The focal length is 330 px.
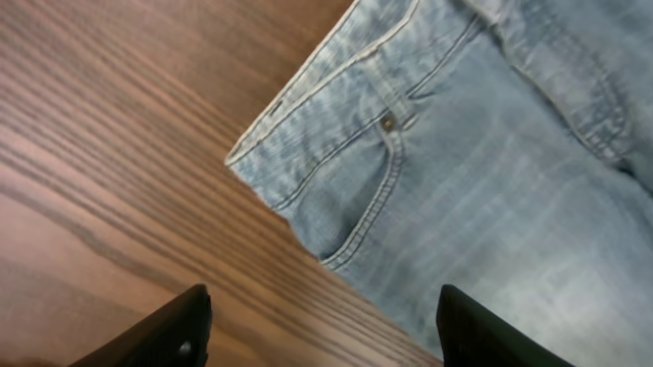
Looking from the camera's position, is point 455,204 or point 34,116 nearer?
point 34,116

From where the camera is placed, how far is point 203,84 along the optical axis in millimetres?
186

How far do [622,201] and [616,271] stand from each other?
0.224 ft

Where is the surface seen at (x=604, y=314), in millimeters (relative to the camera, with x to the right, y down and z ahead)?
(241, 113, 285)

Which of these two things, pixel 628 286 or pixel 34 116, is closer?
pixel 34 116

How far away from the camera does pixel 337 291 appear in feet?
0.805

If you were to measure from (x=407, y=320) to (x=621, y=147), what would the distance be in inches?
7.56

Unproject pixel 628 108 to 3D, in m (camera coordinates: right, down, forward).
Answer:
(0.194, -0.049, 0.211)

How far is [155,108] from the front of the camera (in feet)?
0.611

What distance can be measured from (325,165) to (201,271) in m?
0.111

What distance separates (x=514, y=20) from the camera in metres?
0.191

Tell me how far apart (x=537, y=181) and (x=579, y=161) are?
31mm

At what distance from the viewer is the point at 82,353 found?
22.8cm

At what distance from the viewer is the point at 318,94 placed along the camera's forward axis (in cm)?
18.6

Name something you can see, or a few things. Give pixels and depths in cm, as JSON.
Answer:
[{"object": "shorts", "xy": [490, 194], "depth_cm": 23.2}]

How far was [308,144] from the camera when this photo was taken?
0.194 metres

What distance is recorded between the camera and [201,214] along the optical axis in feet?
0.689
